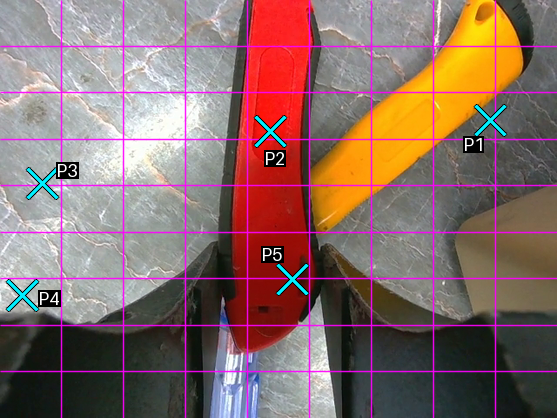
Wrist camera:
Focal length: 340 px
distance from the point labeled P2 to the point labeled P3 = 101 mm
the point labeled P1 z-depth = 164 mm
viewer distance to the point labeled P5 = 131 mm
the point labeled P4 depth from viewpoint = 151 mm
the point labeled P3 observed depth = 145 mm
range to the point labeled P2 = 130 mm
